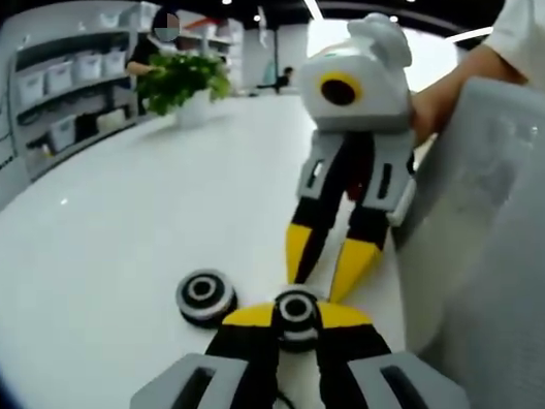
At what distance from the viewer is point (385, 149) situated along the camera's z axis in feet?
0.44

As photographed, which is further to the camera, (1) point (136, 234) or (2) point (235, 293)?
(1) point (136, 234)

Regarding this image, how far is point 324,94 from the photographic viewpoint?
0.418 feet

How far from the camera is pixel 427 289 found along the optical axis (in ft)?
0.45

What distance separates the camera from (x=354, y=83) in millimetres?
111

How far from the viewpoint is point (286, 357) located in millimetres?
112

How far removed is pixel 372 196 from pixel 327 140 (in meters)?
0.06

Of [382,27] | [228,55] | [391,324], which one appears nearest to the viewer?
[382,27]

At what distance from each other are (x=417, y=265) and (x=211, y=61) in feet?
2.62

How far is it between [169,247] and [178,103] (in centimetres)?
62.2

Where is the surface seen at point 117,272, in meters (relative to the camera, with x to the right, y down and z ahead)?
(-0.157, 0.068, 0.172)

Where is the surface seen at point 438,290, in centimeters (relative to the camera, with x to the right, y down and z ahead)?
(13.0, 7.1, 12.8)

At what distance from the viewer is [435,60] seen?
3.05m

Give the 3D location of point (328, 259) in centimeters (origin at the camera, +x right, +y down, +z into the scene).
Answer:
(4.8, 4.8, 18.1)

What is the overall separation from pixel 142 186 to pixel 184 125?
475 mm

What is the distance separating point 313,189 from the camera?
16.1cm

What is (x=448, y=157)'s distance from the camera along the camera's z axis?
167mm

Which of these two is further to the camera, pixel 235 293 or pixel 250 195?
pixel 250 195

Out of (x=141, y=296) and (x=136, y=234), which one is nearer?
(x=141, y=296)

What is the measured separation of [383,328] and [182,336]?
5.50 inches

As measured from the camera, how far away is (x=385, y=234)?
12.5 cm

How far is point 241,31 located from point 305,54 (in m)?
1.52

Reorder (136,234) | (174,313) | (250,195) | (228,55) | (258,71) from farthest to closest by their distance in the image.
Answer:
1. (258,71)
2. (228,55)
3. (250,195)
4. (136,234)
5. (174,313)
